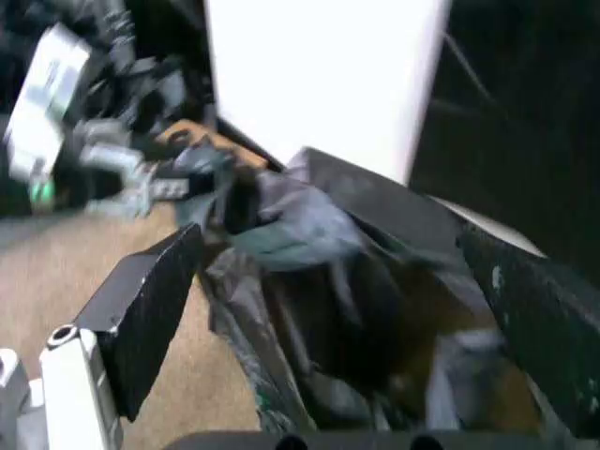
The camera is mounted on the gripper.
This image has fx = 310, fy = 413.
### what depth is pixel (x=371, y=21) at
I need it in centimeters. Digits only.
48.0

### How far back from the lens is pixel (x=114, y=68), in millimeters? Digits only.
920

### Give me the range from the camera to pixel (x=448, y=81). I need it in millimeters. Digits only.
392

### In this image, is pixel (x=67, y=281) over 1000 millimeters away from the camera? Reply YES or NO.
NO

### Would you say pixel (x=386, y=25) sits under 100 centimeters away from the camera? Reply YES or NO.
YES

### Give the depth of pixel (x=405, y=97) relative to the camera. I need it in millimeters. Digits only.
485

